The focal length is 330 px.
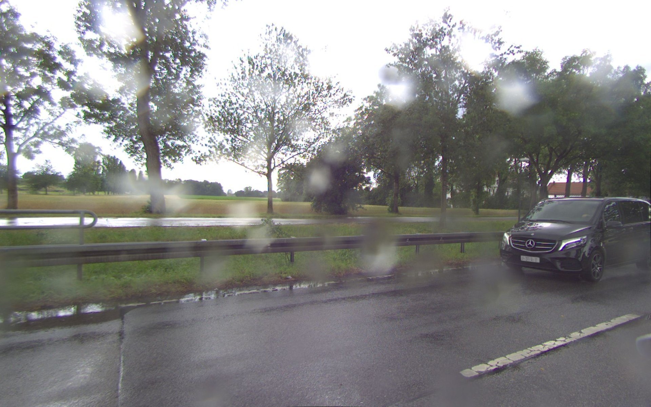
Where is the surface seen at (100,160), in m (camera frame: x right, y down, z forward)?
(-13.64, -2.62, 19.99)

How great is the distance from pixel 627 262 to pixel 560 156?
74.2 ft

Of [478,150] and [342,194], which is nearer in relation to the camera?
[478,150]

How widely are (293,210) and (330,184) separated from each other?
4.40 metres

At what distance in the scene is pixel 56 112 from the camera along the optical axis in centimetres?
1998

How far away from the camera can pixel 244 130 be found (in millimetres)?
26370

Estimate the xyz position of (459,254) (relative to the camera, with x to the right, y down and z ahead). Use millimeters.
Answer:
(3918, 1375, 9939)

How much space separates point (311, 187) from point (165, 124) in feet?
43.6

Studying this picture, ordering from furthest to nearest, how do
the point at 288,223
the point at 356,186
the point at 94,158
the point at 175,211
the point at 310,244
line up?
the point at 356,186
the point at 175,211
the point at 94,158
the point at 288,223
the point at 310,244

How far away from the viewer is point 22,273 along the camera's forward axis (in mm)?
6153

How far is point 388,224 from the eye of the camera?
786 inches

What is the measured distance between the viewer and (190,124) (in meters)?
22.3

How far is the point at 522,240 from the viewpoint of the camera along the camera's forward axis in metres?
8.35

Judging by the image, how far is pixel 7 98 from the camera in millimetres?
17805

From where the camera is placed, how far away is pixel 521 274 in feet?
27.1

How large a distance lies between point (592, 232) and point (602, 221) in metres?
0.34

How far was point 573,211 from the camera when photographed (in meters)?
7.86

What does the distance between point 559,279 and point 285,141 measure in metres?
20.5

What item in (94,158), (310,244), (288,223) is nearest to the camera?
(310,244)

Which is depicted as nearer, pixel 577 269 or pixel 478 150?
pixel 577 269

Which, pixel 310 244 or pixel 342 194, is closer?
pixel 310 244

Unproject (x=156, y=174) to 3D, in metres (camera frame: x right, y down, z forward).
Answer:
(-11.18, -1.94, 21.72)

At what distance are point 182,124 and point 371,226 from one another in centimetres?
1328
